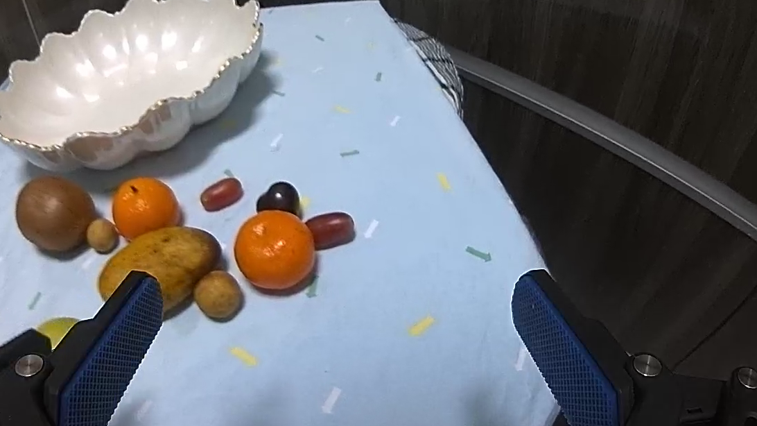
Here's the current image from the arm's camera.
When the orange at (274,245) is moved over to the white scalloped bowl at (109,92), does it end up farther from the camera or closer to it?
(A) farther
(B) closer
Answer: A
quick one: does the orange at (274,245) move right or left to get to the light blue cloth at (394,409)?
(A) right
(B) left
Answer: A
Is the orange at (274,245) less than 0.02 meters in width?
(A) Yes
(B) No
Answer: B
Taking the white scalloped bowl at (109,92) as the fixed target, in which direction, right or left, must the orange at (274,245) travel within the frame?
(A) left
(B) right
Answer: A
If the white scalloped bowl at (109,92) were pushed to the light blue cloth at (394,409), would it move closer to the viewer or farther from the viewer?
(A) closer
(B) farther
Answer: A
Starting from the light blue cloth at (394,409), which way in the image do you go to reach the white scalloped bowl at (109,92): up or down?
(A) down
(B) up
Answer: B
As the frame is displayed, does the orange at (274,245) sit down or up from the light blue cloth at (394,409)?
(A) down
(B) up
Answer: B
